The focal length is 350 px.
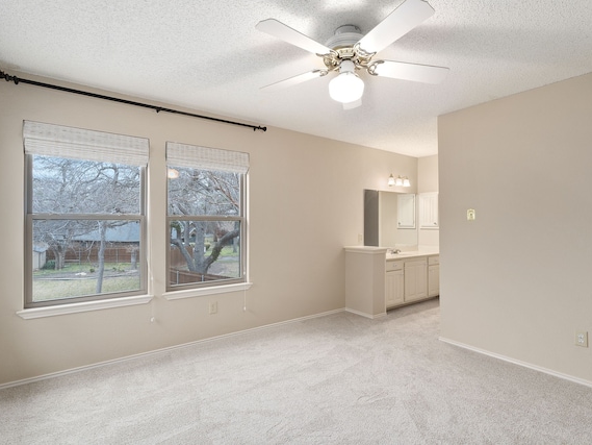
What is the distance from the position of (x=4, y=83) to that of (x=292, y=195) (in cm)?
284

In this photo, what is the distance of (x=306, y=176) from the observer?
14.9 ft

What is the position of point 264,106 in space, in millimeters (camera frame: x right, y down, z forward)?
(-313, -1166, 3545)

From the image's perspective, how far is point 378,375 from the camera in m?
2.86

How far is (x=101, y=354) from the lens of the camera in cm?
310

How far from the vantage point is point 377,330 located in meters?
4.03

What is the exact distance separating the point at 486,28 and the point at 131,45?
7.41ft

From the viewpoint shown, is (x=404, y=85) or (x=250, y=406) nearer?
(x=250, y=406)

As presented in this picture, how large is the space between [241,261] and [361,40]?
2.78 metres

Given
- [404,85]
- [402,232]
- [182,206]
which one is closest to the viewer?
[404,85]

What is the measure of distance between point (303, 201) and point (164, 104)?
1939mm

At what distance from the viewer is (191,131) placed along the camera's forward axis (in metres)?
3.62

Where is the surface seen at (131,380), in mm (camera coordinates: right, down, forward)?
(-1307, 1259, 2820)

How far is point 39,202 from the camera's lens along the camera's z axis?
2914 mm

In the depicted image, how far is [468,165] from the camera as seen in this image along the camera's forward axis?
11.5 feet

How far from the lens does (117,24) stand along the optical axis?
212cm

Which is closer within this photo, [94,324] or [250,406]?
[250,406]

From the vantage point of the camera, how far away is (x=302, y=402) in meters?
2.46

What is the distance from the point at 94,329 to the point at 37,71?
2.14 meters

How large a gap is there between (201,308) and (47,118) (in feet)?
7.12

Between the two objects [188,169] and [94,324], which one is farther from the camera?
[188,169]

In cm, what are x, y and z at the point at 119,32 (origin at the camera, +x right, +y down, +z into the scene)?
(-110, -118, 221)

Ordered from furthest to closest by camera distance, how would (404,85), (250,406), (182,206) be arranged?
(182,206) > (404,85) > (250,406)
